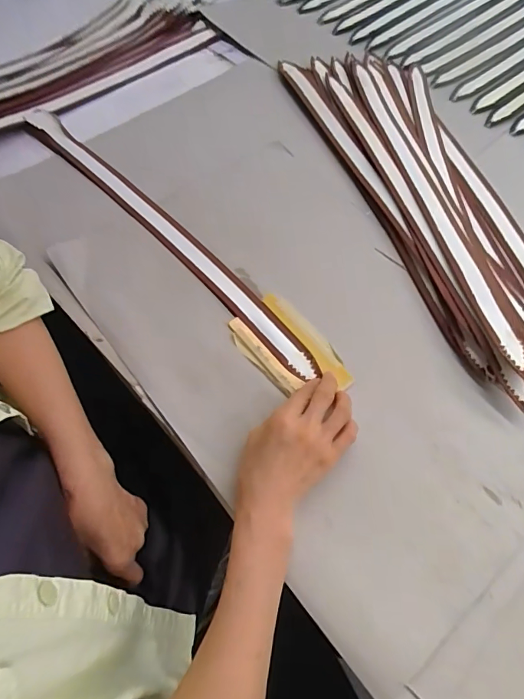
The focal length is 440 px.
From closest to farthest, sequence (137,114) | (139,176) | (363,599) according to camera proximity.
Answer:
(363,599) → (139,176) → (137,114)

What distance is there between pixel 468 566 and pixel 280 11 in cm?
96.7

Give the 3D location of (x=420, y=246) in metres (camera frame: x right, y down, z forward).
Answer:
(0.192, -0.125, 0.528)

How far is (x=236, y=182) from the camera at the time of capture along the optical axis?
0.641 m

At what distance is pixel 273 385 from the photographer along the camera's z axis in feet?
1.481

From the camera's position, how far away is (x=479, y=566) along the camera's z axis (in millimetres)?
375

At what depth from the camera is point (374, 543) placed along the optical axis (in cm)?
38.4

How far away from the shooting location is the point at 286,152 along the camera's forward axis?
608mm

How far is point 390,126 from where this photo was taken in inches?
24.23

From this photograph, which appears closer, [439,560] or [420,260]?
[439,560]

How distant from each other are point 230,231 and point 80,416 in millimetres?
384

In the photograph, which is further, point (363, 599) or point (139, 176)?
point (139, 176)

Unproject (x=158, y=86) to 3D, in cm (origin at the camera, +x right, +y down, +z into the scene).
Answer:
(-18.4, -46.8, 77.7)

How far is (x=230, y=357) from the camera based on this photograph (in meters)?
0.468

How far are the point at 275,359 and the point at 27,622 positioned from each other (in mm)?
298

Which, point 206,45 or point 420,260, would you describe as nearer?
point 420,260

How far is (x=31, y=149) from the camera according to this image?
63.1 cm

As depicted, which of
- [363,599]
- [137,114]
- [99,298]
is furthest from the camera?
[137,114]

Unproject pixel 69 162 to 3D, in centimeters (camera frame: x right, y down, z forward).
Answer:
(-26.8, -26.0, 60.6)

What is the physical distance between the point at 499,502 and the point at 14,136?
77.1cm

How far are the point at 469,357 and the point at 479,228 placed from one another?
0.198 m

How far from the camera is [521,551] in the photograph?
1.251ft

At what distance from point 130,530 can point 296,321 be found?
272 mm
